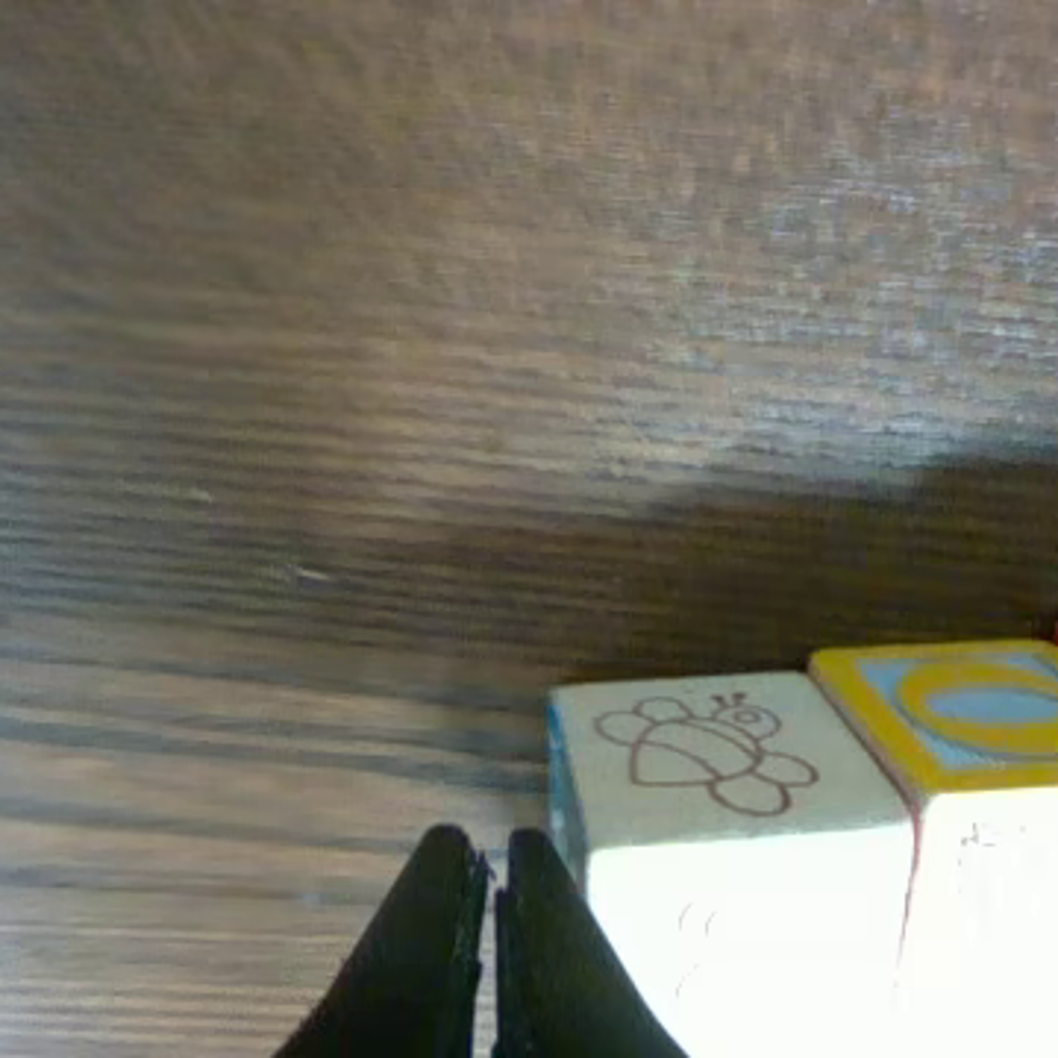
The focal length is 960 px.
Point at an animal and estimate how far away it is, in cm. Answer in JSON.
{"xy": [697, 750], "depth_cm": 9.9}
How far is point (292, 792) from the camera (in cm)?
11.7
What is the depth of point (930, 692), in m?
0.104
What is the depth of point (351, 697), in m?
0.113
